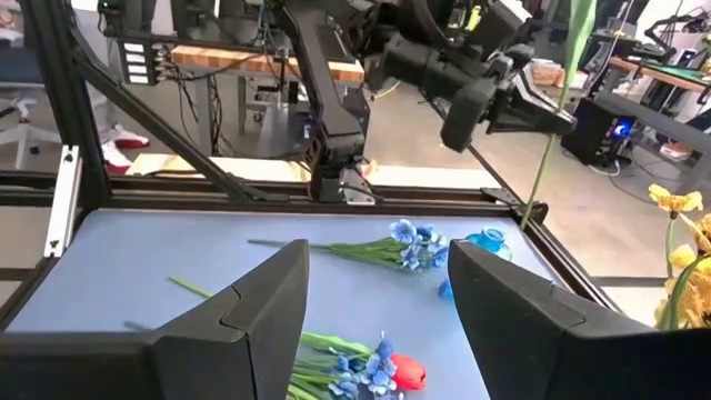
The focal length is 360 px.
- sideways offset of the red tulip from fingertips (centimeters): 4.8 right
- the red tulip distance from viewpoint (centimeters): 36.9
